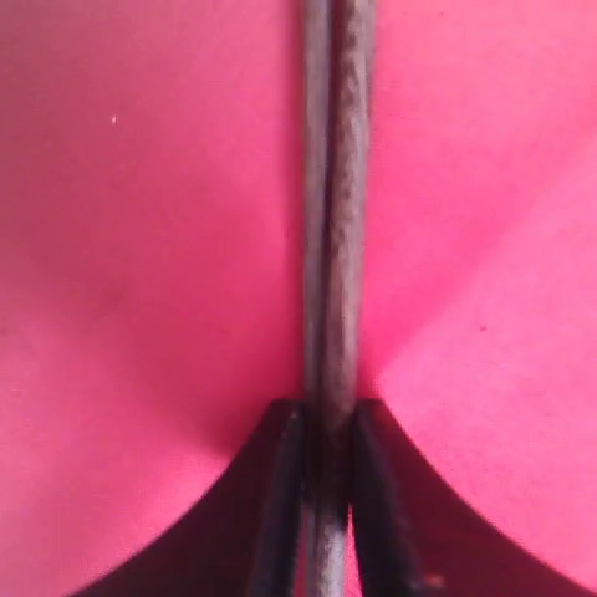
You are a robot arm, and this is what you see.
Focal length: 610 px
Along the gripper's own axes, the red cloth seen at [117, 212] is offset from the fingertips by 3.8 centimetres left, 4.3 centimetres up and 0.9 centimetres forward.
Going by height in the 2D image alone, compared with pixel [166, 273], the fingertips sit lower.
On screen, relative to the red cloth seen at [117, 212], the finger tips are lower.
